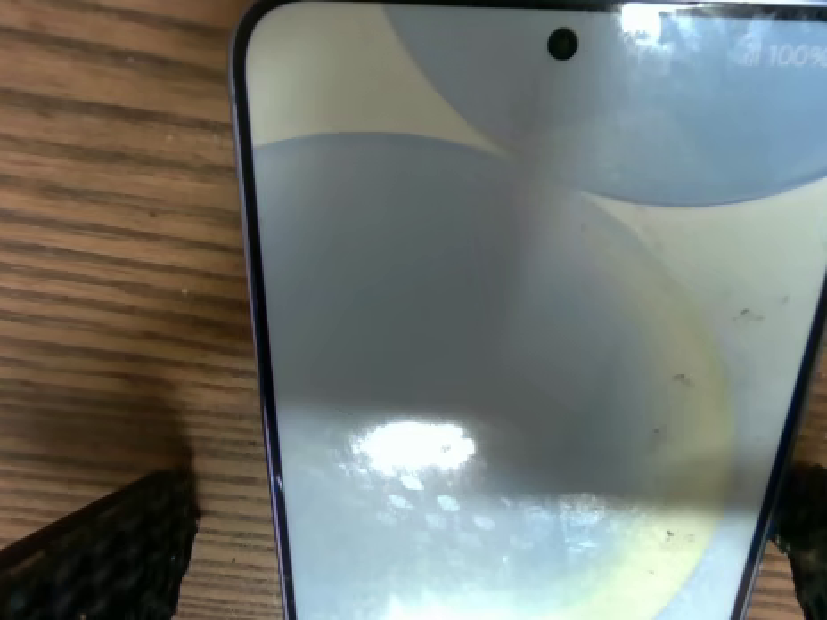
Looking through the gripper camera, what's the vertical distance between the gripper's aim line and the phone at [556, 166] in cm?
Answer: 5.5 cm up
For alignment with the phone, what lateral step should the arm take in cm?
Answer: 1.2 cm right
